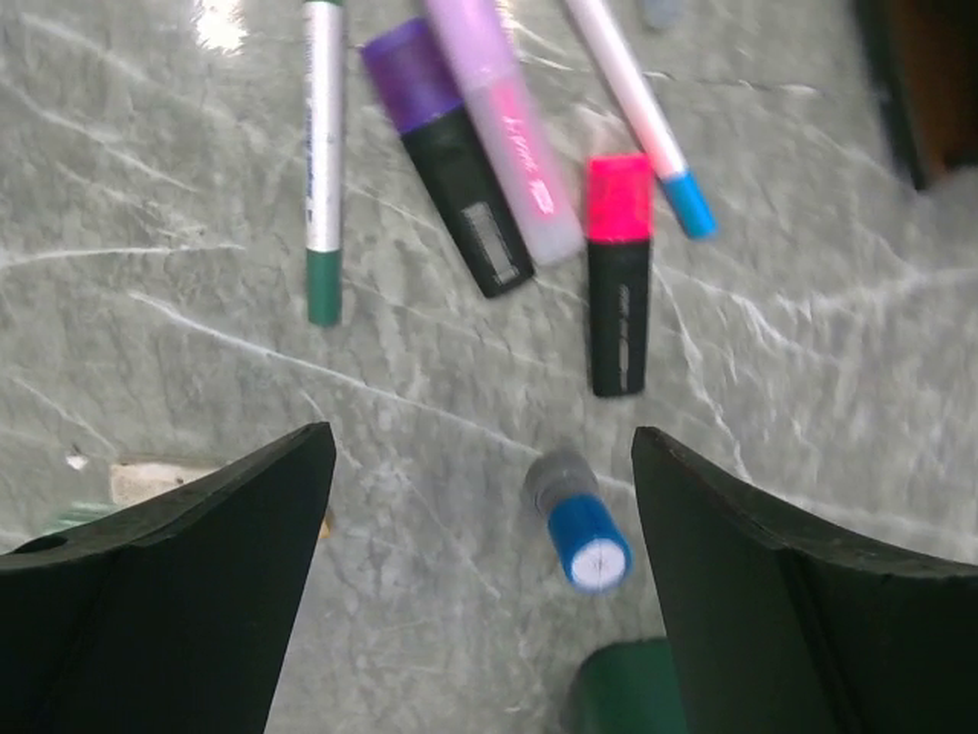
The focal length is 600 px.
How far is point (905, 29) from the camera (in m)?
0.229
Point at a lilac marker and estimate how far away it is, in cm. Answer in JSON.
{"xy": [505, 129], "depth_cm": 22.2}
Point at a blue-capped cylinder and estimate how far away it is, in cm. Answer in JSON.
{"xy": [579, 525], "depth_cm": 24.0}
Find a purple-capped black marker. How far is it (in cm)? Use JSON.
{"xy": [451, 161], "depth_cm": 22.4}
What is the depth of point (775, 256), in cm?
27.3
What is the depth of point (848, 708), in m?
0.061
